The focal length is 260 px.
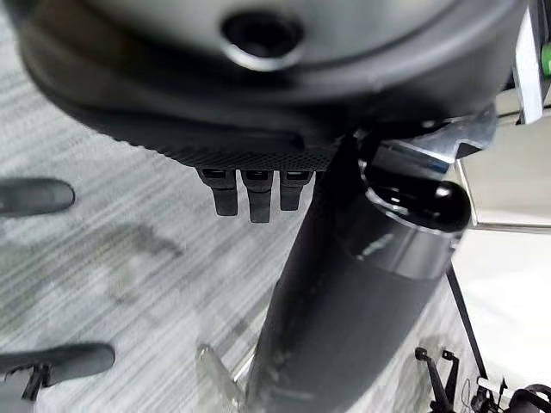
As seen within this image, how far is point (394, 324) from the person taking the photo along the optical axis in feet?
0.226

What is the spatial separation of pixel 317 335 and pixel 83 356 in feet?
2.121

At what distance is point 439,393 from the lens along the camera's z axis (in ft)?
3.746

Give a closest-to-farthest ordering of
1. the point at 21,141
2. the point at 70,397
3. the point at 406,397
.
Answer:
the point at 21,141 < the point at 70,397 < the point at 406,397

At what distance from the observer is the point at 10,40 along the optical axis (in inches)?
17.10

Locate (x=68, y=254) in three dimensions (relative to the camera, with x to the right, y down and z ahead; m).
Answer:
(-0.425, 0.073, 0.505)

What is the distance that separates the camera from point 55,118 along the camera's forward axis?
481 mm

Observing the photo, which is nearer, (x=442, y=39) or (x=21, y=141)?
(x=442, y=39)

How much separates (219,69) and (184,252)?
638mm

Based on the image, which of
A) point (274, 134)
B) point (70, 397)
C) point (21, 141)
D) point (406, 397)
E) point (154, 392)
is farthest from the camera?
point (406, 397)

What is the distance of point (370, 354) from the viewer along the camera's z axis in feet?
0.241

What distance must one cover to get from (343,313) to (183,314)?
0.669 meters

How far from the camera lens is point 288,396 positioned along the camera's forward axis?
88 mm

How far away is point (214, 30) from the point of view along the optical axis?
4.9 cm

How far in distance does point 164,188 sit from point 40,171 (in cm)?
21.0

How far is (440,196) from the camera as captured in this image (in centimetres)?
6.5

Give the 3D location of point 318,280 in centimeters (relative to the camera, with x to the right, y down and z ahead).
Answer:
(0.8, 1.7, 7.0)

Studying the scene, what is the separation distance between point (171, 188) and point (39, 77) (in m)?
0.588

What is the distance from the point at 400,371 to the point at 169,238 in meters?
1.190

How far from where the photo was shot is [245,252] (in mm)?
730

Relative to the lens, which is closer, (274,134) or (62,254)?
(274,134)

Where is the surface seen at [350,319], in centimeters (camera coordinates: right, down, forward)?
(1.7, 2.7, 6.9)
